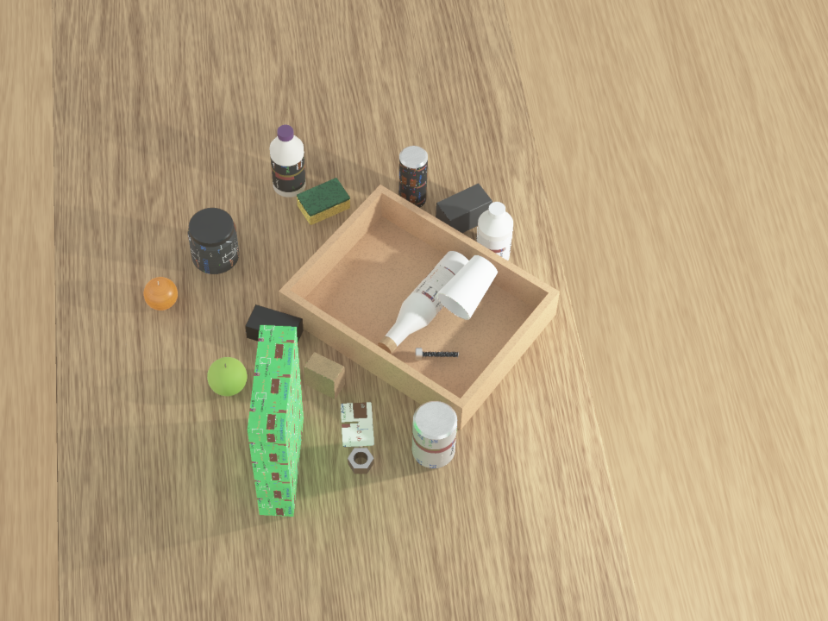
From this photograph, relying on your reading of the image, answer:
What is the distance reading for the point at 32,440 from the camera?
3.738 meters

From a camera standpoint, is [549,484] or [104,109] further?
[104,109]

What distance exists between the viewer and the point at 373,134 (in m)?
3.120

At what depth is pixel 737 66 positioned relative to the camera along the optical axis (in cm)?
442.6

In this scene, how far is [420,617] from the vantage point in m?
2.567

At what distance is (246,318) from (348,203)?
0.308 m

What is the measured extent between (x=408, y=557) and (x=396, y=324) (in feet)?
1.414

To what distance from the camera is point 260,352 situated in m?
2.492

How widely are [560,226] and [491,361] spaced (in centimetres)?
133.7

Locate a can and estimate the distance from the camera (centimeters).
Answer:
(413, 175), 292.7 centimeters

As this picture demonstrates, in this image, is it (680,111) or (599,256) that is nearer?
(599,256)

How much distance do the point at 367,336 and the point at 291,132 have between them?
1.325 ft

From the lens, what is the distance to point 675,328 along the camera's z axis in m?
3.944

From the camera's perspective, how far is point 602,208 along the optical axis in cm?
414.5

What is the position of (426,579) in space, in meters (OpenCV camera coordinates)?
(0.021, 0.440, 2.603)

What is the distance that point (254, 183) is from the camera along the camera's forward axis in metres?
3.047

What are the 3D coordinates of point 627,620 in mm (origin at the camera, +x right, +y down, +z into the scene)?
(345, 502, 2570)

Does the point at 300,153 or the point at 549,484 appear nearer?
the point at 549,484

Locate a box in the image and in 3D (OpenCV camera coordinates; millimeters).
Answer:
(276, 420), at (-210, 168, 2425)
